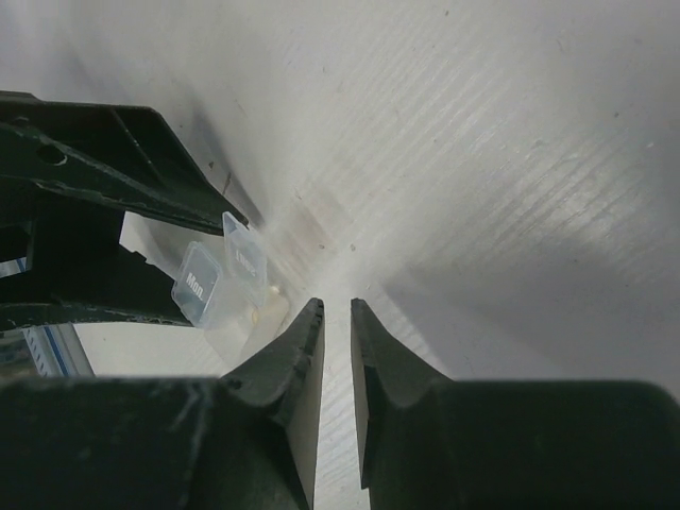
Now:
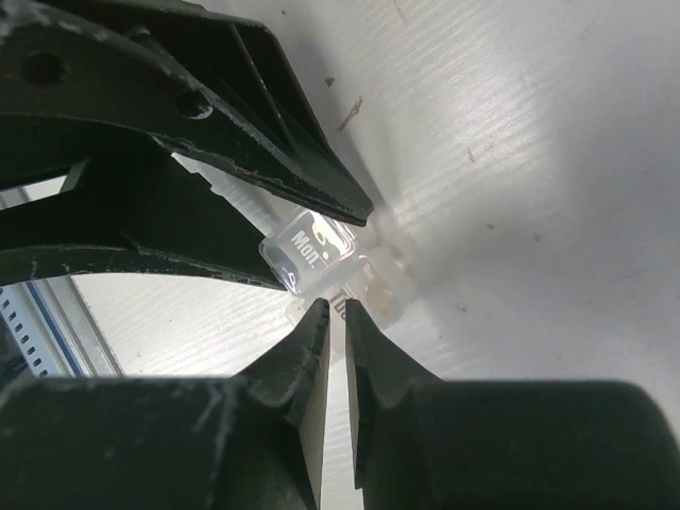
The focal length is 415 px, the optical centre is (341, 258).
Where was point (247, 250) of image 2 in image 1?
[159, 296]
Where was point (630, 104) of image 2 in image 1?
[378, 128]
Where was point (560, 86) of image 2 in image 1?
[335, 128]
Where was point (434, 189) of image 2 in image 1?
[282, 227]
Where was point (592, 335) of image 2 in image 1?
[411, 323]
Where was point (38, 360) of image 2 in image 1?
hidden
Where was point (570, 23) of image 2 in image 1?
[329, 85]
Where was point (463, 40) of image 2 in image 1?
[275, 114]
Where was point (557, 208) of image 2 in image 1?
[358, 220]
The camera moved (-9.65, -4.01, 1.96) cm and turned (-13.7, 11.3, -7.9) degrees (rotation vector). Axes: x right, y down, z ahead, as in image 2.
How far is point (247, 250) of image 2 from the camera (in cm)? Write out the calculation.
In image 1: (159, 296)
Lens distortion: small
Without the rotation = (159, 296) rotated by (13.7, -11.3, 7.9) degrees = (50, 160)
Parallax in x = 50 - 247 = -197 px
Pixels from centre = 50 - 341 = -291 px
Depth = (focal length * move right - pixels from centre * move ahead) / parallax = (415 * (-9.65) - (-291) * 1.96) / (-197) = (-4004.75 - (-570.36)) / (-197) = -3434.39 / (-197) = 17.4 cm
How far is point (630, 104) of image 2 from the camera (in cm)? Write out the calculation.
In image 1: (378, 128)
Lens distortion: small
Without the rotation = (378, 128) rotated by (13.7, -11.3, 7.9) degrees = (322, 10)
Parallax in x = 322 - 630 = -308 px
Pixels from centre = 322 - 341 = -19 px
Depth = (focal length * move right - pixels from centre * move ahead) / parallax = (415 * (-9.65) - (-19) * 1.96) / (-308) = (-4004.75 - (-37.24)) / (-308) = -3967.51 / (-308) = 12.9 cm
